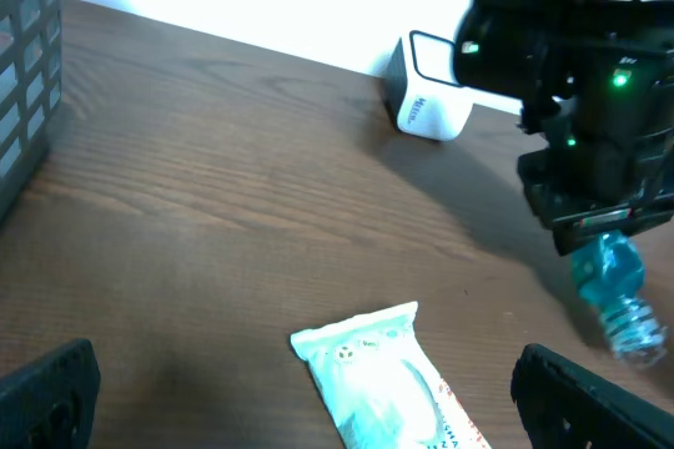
**The white barcode scanner at (431, 104): how far in front of the fingers, along the direction the hand points?**
approximately 41 cm

**Where does the packet at (395, 409) sit relative to the end effector, in its frame, along all three axes?**
right by 4 cm, then down by 10 cm, then forward by 7 cm

**State the distance between the gripper fingertips and the teal translucent plastic bottle at (608, 273).**
approximately 28 cm

**Looking at this frame, should the TCP go left to align with the white barcode scanner at (431, 104)?**
no

